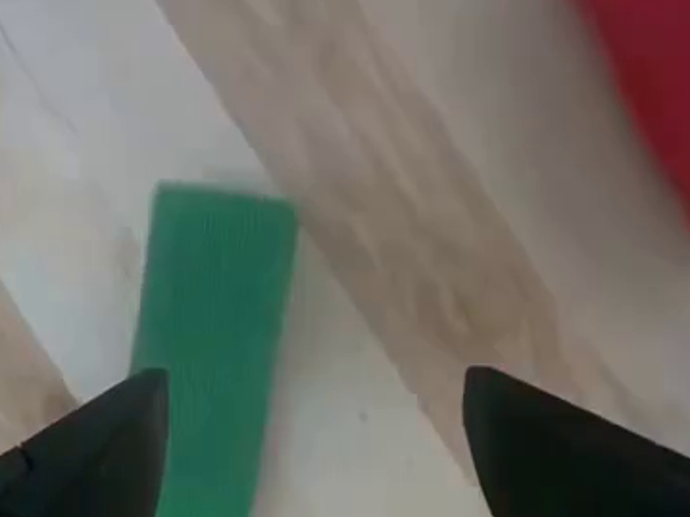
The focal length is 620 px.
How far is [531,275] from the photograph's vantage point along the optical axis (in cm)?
17.8

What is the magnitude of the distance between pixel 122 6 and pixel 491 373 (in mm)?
148

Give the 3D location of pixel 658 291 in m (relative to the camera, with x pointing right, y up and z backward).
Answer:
(0.083, -0.009, -0.178)

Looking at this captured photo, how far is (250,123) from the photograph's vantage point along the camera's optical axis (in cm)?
17.9

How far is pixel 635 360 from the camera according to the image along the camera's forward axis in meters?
0.18

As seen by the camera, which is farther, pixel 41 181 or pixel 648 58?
pixel 41 181

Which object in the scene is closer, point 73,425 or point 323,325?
point 73,425

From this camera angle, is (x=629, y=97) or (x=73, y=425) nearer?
(x=73, y=425)

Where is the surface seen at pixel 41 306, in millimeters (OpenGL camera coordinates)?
(-94, -15, -182)

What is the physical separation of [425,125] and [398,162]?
12 millimetres

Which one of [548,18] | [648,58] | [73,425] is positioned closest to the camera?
[73,425]

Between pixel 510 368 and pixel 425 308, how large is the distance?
2.9 centimetres

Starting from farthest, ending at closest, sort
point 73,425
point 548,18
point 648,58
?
point 548,18
point 648,58
point 73,425

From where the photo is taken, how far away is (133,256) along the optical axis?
18.1 centimetres

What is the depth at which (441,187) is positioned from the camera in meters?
0.18

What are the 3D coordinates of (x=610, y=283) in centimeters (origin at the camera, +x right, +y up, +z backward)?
(7.1, -0.7, -17.8)

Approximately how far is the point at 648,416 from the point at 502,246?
61 mm

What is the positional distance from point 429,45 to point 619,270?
0.262 ft

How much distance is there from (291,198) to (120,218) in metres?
0.05

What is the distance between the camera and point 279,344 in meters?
0.18

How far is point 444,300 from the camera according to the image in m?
0.18

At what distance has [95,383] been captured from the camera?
18.3 cm

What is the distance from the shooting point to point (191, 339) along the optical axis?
165 mm
